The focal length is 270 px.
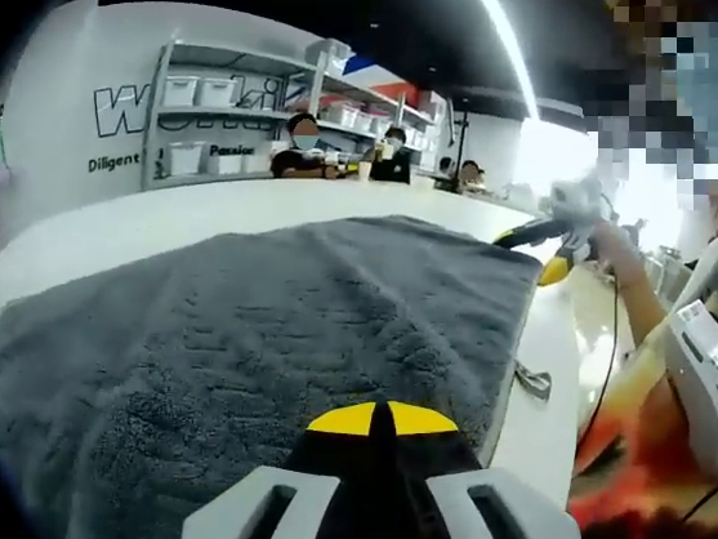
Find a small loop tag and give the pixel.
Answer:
(533, 382)

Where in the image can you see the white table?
[130, 219]

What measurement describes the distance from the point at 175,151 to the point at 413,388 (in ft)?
7.75

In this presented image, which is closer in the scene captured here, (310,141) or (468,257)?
(468,257)

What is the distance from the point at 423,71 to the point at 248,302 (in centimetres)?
514.6

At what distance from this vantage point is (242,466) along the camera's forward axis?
0.08 metres

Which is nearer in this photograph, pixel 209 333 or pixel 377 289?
pixel 209 333

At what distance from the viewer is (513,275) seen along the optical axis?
32.1 centimetres

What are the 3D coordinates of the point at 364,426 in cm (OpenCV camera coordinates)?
(0.1, 5.3, 8.3)

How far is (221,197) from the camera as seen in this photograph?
63.4 cm

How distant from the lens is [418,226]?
0.48m

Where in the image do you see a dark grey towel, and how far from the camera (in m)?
(246, 323), 0.166 m

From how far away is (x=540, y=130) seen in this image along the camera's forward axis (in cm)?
426.7

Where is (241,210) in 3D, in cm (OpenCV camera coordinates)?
(-23.2, -11.7, 49.7)

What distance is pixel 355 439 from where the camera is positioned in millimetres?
75

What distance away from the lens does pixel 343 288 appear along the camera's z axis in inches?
8.73

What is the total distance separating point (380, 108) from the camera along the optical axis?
3.86 metres

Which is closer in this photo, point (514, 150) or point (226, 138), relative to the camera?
point (226, 138)

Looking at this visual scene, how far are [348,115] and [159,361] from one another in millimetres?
3315

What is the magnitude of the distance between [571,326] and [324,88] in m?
3.64
